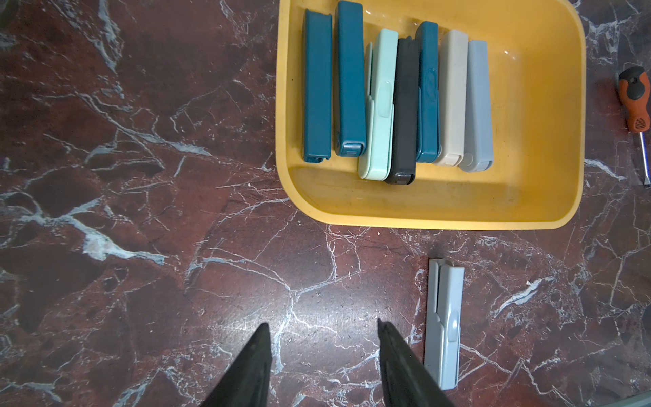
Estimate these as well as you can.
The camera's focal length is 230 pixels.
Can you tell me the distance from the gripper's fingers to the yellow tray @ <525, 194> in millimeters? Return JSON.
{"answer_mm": 357}
